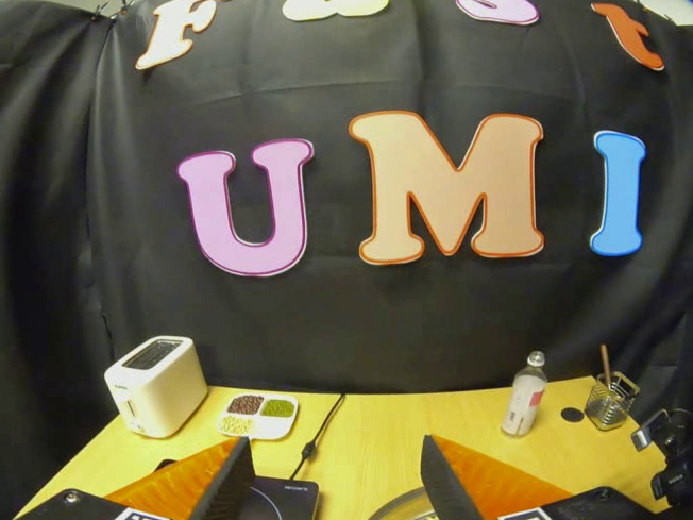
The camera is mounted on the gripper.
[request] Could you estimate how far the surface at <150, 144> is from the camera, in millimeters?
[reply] 623 millimeters
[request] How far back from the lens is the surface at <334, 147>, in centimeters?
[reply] 57.0 centimeters
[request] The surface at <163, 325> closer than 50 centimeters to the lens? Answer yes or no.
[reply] No
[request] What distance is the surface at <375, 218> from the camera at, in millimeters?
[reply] 588 millimeters
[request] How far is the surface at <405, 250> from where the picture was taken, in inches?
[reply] 23.7 inches
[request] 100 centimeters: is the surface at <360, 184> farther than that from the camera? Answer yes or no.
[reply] No
